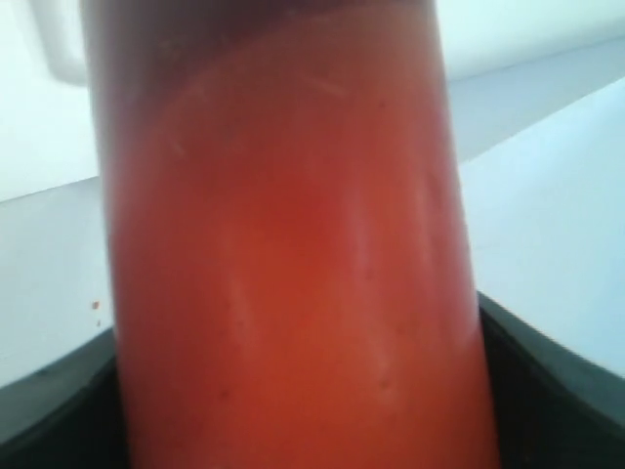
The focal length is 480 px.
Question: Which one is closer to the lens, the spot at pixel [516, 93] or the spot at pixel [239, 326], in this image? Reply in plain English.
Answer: Looks like the spot at pixel [239, 326].

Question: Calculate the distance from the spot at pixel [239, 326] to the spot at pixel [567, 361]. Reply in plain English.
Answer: Somewhere around 56 millimeters.

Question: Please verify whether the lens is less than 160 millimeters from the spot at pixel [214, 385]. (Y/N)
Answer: Y

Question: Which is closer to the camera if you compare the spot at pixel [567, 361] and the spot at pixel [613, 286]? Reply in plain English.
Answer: The spot at pixel [567, 361] is closer.

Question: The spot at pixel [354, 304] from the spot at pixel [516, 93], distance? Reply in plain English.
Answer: They're about 522 millimeters apart.

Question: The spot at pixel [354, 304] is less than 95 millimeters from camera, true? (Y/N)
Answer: Y

